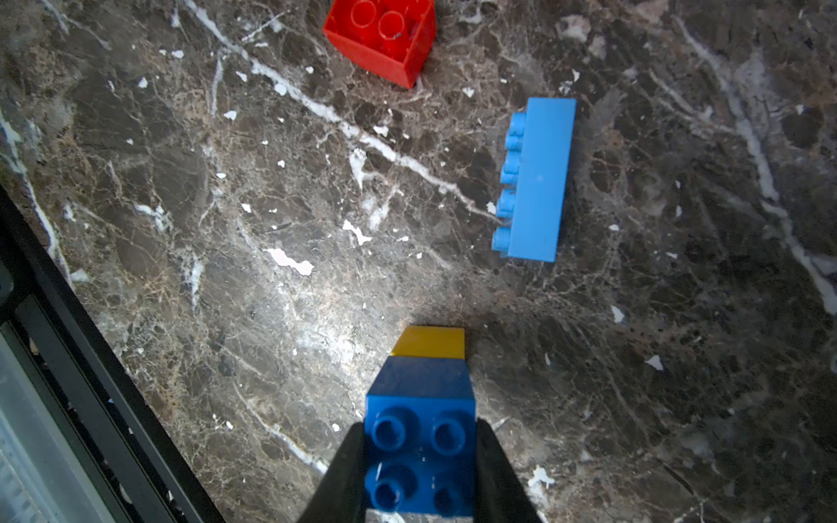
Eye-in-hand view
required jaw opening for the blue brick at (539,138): 27 millimeters
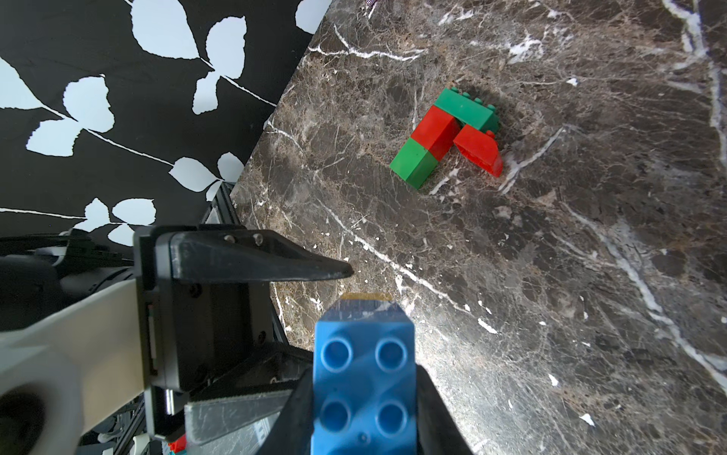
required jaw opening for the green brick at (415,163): 43 millimeters
